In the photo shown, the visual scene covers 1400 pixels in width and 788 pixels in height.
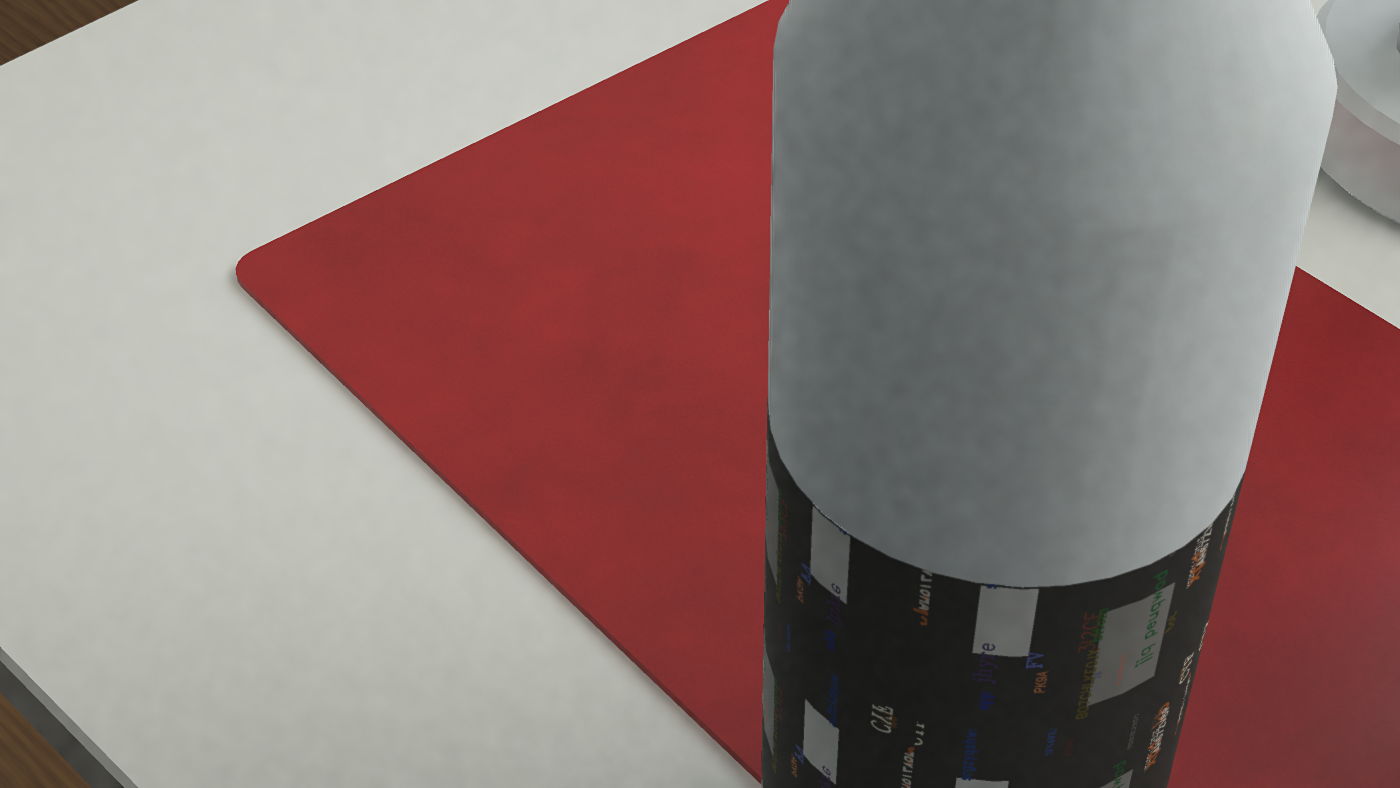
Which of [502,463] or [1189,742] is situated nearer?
[1189,742]

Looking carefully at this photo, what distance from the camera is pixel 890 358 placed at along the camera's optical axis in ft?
1.059

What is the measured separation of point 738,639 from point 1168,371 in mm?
240

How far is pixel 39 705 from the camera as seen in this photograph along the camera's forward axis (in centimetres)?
53.6

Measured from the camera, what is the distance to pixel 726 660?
0.534 metres

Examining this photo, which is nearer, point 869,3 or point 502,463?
point 869,3

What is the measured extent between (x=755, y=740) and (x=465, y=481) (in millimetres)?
121

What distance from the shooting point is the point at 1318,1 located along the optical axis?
2.484 ft

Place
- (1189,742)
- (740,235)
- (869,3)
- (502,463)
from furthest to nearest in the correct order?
(740,235) → (502,463) → (1189,742) → (869,3)

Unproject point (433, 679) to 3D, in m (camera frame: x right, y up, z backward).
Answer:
(-0.069, -0.074, -0.534)

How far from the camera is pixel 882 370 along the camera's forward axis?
32.6 cm

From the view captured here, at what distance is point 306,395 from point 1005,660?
1.007 ft

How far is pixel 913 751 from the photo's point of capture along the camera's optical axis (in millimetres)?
385

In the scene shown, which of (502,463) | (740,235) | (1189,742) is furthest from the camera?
(740,235)

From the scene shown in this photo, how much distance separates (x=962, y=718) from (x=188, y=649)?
0.816 feet

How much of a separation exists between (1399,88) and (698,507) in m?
0.272

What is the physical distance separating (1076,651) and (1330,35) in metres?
0.386

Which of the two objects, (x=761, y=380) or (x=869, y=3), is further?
(x=761, y=380)

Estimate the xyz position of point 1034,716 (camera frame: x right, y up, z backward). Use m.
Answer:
(0.061, -0.058, -0.372)

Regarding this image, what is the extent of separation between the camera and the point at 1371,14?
68.8 cm

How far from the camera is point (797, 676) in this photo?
399 mm

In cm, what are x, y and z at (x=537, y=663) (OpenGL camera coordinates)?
(-4.2, -7.0, -53.8)

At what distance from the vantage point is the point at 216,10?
76.1 cm
